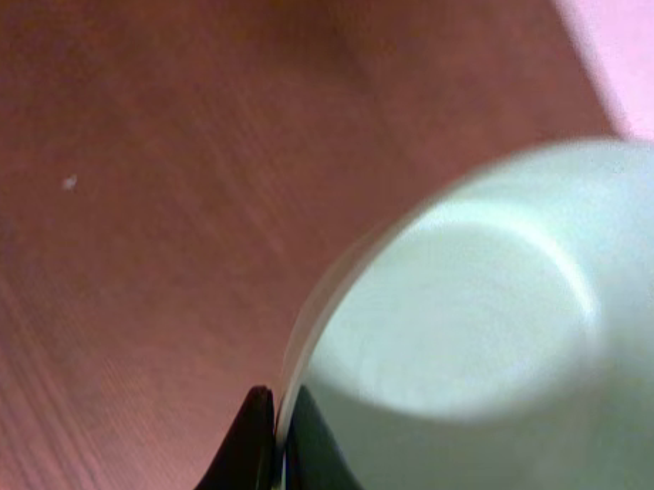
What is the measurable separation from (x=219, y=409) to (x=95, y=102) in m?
0.178

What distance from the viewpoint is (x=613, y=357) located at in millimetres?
145

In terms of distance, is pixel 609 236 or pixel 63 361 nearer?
pixel 609 236

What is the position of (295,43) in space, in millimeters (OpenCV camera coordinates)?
(-19, -117, 268)

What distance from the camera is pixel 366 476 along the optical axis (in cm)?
12.9

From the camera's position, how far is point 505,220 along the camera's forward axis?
13.4 cm

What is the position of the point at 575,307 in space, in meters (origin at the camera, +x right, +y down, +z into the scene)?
(0.074, 0.019, 0.145)

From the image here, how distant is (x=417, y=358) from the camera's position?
0.438ft

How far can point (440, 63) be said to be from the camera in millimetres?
301

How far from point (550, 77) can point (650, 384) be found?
0.827 ft

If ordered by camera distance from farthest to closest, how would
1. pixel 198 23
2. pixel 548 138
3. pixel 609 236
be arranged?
pixel 548 138, pixel 198 23, pixel 609 236

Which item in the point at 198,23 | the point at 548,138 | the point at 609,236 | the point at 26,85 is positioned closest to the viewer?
the point at 609,236

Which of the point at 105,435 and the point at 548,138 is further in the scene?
the point at 548,138

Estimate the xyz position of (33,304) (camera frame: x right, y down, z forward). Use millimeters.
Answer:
(-148, 30, 219)

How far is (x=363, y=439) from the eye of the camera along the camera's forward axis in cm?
13.0

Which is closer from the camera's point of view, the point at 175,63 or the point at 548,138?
the point at 175,63

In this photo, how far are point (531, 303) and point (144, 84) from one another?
0.694 feet

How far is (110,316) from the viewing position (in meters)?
0.232

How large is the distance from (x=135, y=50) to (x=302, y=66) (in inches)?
3.64

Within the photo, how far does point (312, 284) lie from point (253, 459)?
0.207 m

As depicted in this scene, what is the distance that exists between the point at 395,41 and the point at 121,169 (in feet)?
0.596

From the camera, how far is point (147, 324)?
23.8cm

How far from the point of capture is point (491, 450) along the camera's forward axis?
14.2 cm
